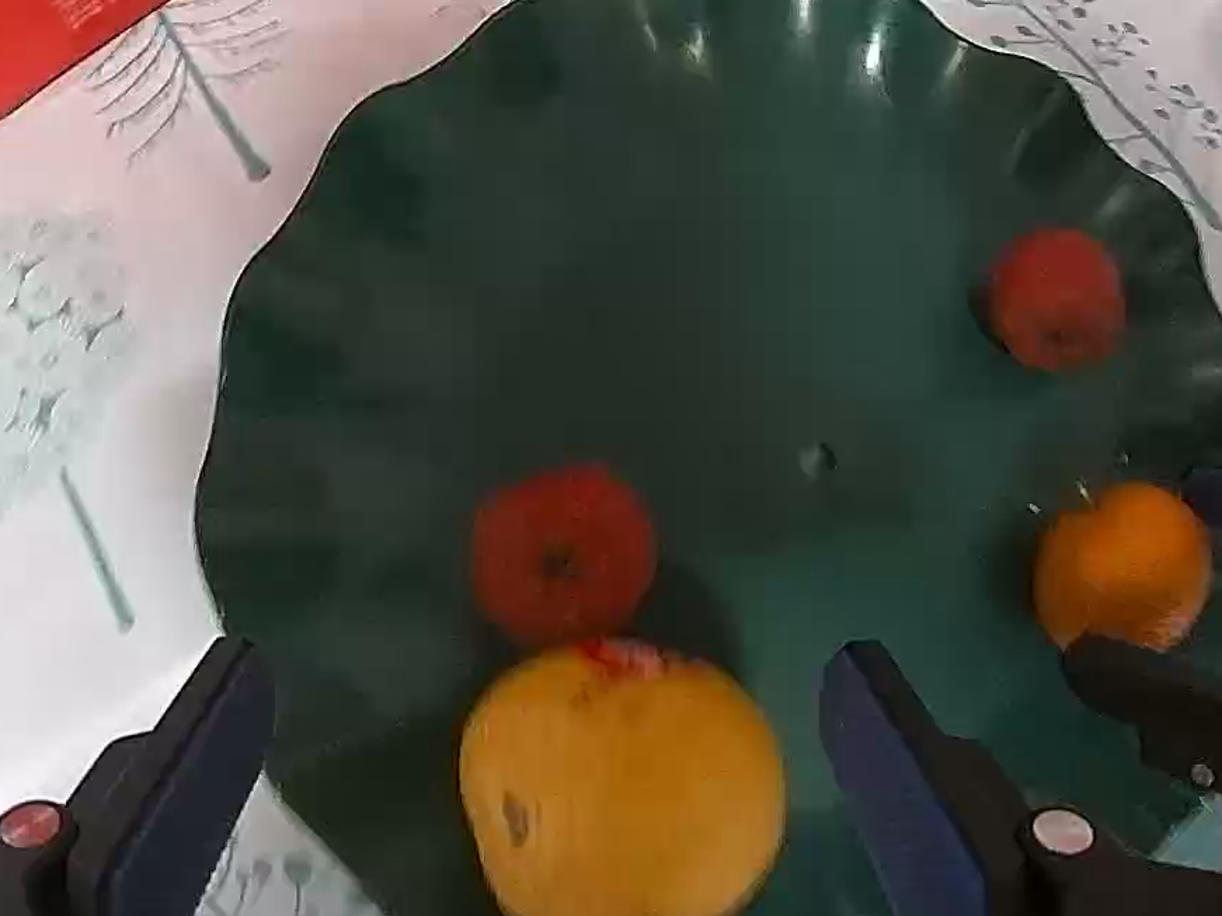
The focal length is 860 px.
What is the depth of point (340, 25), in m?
0.217
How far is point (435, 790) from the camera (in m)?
0.149
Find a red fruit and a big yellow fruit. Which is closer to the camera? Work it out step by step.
Red fruit: pixel (560, 544), depth ≈ 14.9 cm
Big yellow fruit: pixel (623, 773), depth ≈ 12.0 cm
Depths: 12.0 < 14.9
Closer to the camera: big yellow fruit
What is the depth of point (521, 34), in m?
0.182
